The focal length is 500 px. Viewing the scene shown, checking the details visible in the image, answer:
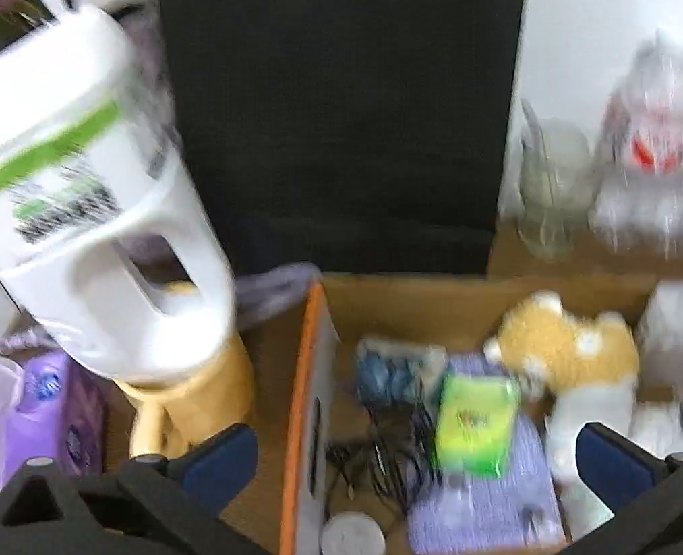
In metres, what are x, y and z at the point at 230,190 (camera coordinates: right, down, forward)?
(-0.093, -0.072, 0.409)

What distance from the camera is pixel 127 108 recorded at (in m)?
0.200

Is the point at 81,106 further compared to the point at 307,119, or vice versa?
the point at 307,119

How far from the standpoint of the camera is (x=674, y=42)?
1.006 ft

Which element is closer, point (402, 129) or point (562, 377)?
point (562, 377)

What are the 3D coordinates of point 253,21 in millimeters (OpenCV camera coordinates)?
(-64, -171, 307)

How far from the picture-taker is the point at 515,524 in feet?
0.889

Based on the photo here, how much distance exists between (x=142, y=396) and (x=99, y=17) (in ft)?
0.728

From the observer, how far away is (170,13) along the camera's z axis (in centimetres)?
30.6

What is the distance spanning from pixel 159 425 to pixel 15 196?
0.560 ft

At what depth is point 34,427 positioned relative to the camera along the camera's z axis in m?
0.290

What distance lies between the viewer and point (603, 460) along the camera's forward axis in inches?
4.27

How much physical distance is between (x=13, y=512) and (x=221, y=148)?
344mm

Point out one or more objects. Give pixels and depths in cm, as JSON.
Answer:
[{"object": "orange-edged cardboard box", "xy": [301, 413], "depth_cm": 28.6}, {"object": "yellow-and-white plush toy", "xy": [575, 352], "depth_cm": 30.6}, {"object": "purple cloth", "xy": [481, 507], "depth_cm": 28.5}, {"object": "white jug", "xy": [75, 224], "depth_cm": 20.9}, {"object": "green tissue pack", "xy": [474, 419], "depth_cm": 30.7}, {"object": "purple tissue pack", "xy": [48, 413], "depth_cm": 30.0}]

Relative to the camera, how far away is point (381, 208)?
0.395m

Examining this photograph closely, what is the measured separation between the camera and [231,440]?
0.126 metres

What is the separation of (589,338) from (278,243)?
0.266 meters
